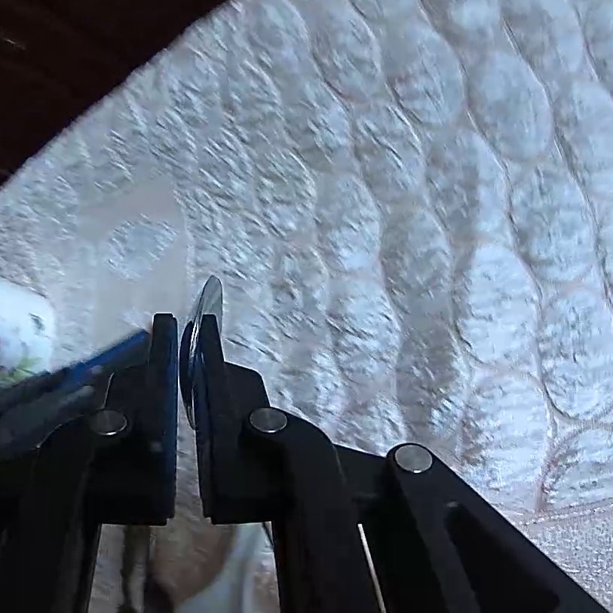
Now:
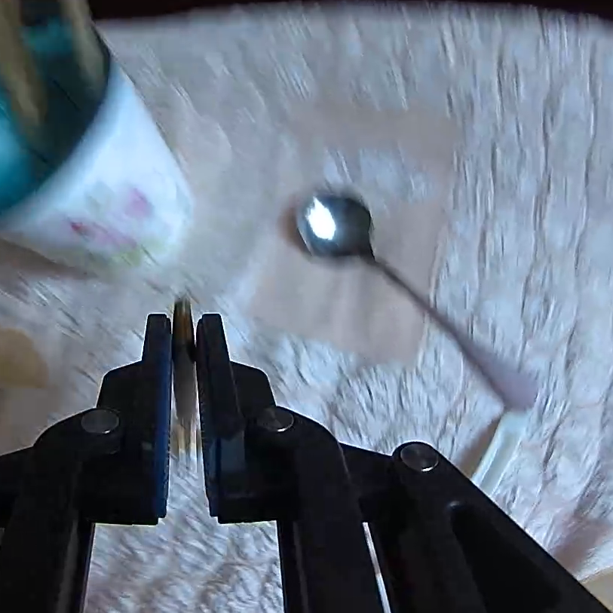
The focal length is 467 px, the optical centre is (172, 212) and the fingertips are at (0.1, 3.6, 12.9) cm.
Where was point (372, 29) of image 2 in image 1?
[90, 133]
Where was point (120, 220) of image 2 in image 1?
out of view
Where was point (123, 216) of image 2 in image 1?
out of view
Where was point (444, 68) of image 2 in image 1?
[140, 133]
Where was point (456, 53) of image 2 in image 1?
[143, 114]
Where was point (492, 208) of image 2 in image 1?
[222, 227]
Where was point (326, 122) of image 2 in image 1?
[95, 219]
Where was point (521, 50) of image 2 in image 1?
[183, 77]
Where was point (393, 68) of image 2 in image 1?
[112, 156]
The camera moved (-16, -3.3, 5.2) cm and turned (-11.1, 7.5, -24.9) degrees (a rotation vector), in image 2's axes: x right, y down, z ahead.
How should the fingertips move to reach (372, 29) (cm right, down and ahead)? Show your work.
In image 1: (90, 133)
Lens distortion: too large to triangulate
Depth ≈ 22.6 cm
Right of the camera ≈ 11.0 cm
Down from the camera ≈ -10.1 cm
Offset = (right, down, depth) - fingertips = (11.0, -10.1, 22.6) - (0.1, 3.6, 12.9) = (10.9, -13.7, 9.7) cm
Between the fingers? no
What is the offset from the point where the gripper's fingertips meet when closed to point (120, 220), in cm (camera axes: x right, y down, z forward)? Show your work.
In image 1: out of view, so can't triangulate
Depth ≈ 20.9 cm
Right of the camera = (x - centre x) · depth / focal length = (120 - 172) · 20.9 / 467 = -2.3 cm
Down from the camera = (y - centre y) · depth / focal length = (220 - 212) · 20.9 / 467 = 0.4 cm
Offset = (right, down, depth) - fingertips = (-2.3, 0.4, 20.9) - (0.1, 3.6, 12.9) = (-2.4, -3.2, 8.0) cm
Between the fingers? no
